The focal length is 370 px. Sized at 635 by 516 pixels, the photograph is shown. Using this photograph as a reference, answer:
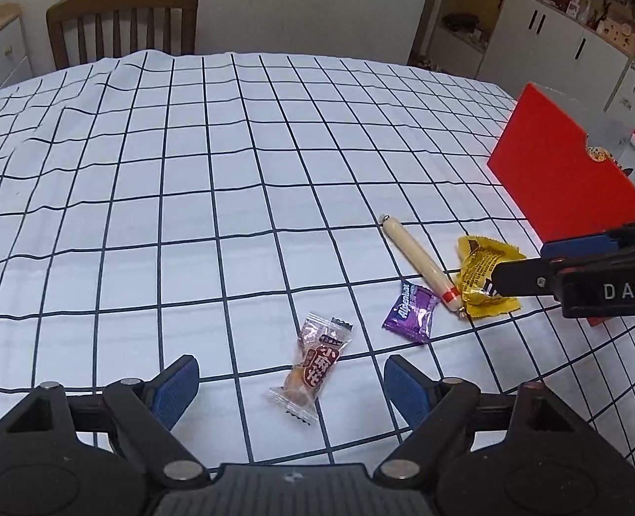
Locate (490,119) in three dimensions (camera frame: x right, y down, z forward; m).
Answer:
(0.245, -0.194, 0.454)

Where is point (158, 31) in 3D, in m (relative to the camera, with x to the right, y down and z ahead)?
(-0.422, -0.631, 0.813)

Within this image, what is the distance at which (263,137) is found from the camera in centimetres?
31.5

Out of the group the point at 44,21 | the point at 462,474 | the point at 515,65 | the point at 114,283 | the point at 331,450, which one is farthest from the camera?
the point at 515,65

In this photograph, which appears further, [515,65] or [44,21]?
[515,65]

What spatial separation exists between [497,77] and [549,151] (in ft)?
7.746

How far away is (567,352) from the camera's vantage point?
22.6 cm

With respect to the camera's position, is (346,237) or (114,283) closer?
(114,283)

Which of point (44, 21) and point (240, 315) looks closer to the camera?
point (240, 315)

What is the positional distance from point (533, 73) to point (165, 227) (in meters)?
2.404

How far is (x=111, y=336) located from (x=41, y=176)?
0.573 ft

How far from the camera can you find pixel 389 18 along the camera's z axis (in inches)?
41.70

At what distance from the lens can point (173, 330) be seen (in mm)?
187

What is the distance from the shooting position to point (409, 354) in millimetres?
205

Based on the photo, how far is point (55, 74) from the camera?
35.0cm

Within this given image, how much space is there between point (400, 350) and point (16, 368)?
0.223m

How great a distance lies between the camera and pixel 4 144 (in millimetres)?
260

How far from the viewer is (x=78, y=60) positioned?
80.1cm

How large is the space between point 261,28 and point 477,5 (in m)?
2.392

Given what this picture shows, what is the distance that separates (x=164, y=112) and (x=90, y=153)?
8.7cm

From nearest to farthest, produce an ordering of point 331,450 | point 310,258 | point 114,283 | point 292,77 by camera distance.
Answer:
point 331,450 < point 114,283 < point 310,258 < point 292,77

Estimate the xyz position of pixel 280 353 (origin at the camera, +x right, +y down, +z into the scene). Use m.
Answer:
(-0.019, 0.051, 0.192)

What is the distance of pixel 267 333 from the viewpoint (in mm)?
198
